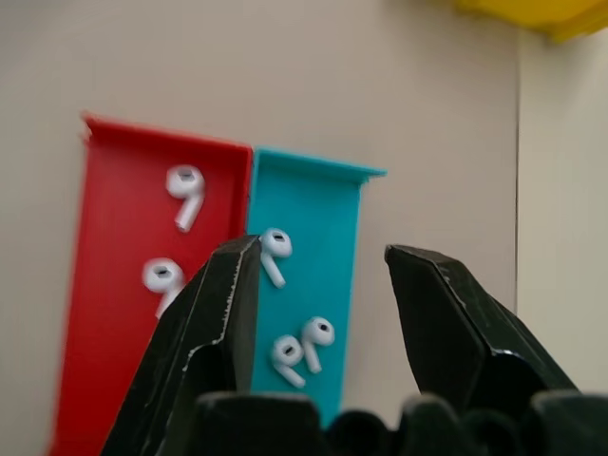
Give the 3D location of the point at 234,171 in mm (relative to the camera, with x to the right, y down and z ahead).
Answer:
(-33, -28, 192)

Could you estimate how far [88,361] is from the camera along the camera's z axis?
0.588 feet

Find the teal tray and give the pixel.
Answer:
(328, 203)

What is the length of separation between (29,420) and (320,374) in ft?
0.47

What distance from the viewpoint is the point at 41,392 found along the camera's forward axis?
0.566ft

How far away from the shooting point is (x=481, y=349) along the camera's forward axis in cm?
6.2

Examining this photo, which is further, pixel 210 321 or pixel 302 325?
pixel 302 325

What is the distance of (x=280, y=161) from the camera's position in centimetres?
19.5

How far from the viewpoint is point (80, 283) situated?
0.18 meters

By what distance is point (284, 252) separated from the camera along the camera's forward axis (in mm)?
207

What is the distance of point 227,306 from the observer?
0.216ft

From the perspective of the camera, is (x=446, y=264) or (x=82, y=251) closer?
(x=446, y=264)

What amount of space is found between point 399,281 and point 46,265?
6.48 inches

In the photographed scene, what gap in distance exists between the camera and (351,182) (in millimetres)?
224

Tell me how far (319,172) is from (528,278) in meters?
0.20

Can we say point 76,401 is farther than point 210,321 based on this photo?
Yes

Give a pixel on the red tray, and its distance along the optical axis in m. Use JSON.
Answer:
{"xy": [119, 238], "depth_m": 0.185}

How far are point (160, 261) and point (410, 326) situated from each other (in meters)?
0.14

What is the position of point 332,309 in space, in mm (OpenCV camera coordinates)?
(20, 49, 221)
